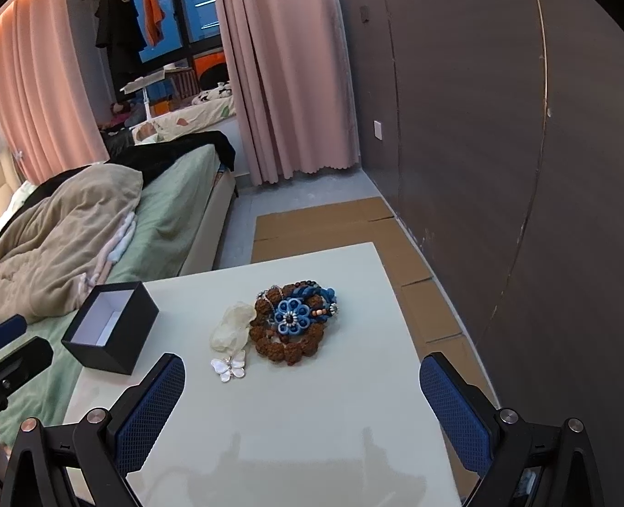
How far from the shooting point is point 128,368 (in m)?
0.28

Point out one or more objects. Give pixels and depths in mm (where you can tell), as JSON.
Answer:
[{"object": "butterfly", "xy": [230, 366], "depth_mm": 280}, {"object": "bracelet", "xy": [284, 349]}, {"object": "box", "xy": [112, 326]}]

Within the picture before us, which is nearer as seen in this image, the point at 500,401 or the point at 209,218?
the point at 500,401

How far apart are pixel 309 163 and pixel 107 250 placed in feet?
4.61

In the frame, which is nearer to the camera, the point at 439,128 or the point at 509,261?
the point at 509,261

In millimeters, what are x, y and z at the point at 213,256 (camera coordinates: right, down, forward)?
(-383, 6, 1050)

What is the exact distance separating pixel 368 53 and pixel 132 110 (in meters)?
2.16

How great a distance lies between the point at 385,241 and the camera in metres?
1.17

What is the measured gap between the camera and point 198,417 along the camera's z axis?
23.2 centimetres

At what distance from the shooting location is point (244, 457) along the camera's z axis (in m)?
0.20

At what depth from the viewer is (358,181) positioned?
1685 mm

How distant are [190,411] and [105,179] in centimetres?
75.1

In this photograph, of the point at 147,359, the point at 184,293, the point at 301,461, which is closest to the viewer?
the point at 301,461

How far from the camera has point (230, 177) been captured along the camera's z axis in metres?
1.53

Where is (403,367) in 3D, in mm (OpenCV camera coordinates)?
(90, 110, 249)

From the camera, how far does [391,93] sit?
100.0cm

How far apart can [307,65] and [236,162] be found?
762 mm

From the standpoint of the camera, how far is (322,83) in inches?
55.64
